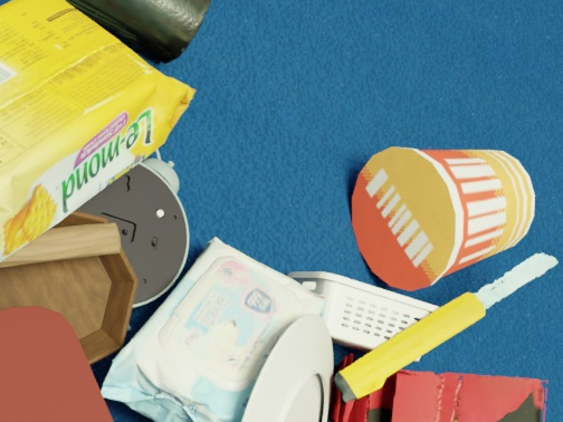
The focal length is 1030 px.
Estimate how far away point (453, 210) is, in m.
0.861
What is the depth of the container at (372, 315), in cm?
88.8
